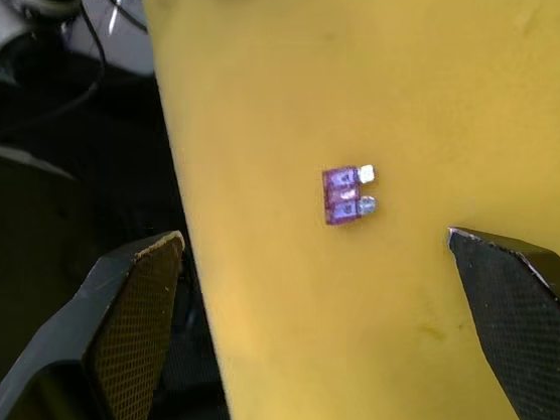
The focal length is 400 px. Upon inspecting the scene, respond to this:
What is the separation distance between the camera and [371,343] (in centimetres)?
11.6

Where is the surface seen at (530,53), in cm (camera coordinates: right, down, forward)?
(5.6, -3.5, 8.7)

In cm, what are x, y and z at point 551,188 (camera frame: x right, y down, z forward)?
(5.7, -0.4, 8.2)

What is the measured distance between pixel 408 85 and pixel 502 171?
37mm

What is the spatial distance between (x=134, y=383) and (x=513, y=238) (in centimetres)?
8.3

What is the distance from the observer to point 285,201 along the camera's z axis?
5.94 inches

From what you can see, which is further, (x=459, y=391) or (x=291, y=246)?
(x=291, y=246)

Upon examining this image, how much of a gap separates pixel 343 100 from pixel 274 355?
9.7 centimetres

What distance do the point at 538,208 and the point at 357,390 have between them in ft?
0.24

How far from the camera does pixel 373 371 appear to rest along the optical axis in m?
0.11

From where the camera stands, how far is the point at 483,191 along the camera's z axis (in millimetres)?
93

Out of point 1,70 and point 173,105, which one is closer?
point 173,105

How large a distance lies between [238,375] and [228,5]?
17.4 centimetres

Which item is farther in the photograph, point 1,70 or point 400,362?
point 1,70

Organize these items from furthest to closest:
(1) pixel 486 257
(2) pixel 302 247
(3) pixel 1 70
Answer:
(3) pixel 1 70
(2) pixel 302 247
(1) pixel 486 257

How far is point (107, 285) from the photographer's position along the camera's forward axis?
6.9cm

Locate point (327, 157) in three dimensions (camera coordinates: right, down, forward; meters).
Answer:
(0.016, -0.018, 0.135)

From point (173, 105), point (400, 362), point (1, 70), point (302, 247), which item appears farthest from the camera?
point (1, 70)

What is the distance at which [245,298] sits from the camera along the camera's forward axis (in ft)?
0.55

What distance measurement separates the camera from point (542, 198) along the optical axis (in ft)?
0.27

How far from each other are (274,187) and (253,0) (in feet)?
0.29

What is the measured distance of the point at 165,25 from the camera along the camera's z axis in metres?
0.25

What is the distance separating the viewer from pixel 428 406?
9.9cm
